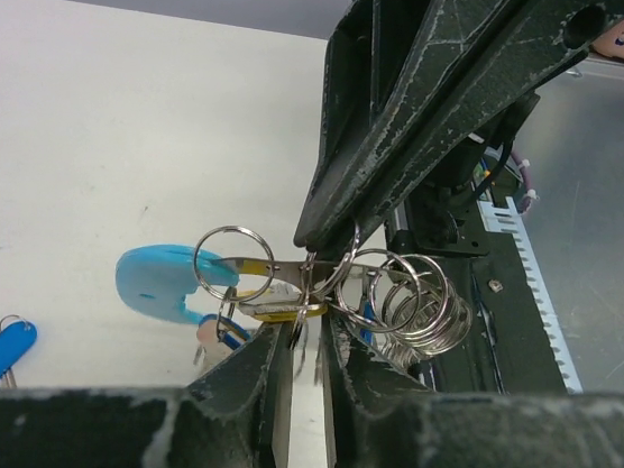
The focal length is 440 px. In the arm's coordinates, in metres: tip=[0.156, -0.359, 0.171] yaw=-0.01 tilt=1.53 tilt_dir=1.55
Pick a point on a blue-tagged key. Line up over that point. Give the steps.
Blue-tagged key: at (16, 339)
Going straight down, the gripper lands at: (306, 308)
Offset right in the picture ~ -0.170 m
Offset up in the picture ~ 0.049 m (measured in the arm's xy plane; from this camera angle, the point appears below the landing spot)
Picture right, in the arm's axes = (cos(yaw), sin(yaw)) = (cos(-0.01), sin(-0.01)) = (1.000, -0.010)
Picture up, in the arm's axes = (-sin(yaw), cos(yaw)) = (0.010, 1.000)
Move = offset right * picture right + offset up * picture up = -0.170 * (1.000, -0.010) + 0.049 * (0.010, 1.000) = (-0.170, 0.051) m
New position = tip + move = (0.156, -0.359) + (-0.170, 0.051) = (-0.014, -0.308) m
Length of the move = sqrt((-0.170)**2 + 0.051**2) = 0.177 m
Already lined up (within 0.02 m)? 0.177 >= 0.02, so no
